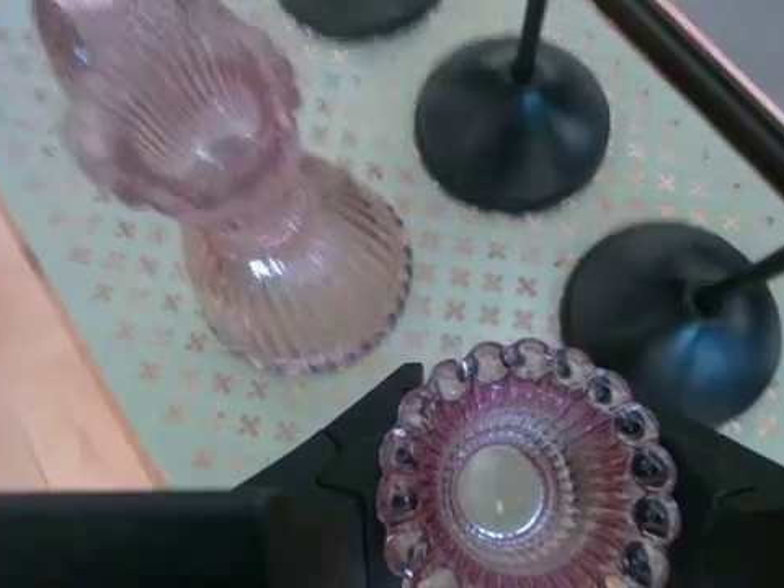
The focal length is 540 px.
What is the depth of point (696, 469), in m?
0.07
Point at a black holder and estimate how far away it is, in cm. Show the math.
Location: (512, 105)
Endpoints: (433, 176), (589, 71)
Size in the image = √((589 − 433)² + (176 − 71)²) = 188 px
True size ≈ 6.6 cm
Depth = focal length × true size ÷ size in the image = 540 × 6.6 ÷ 188 = 19.0 cm
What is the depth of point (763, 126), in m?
0.34
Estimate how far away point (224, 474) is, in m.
0.16
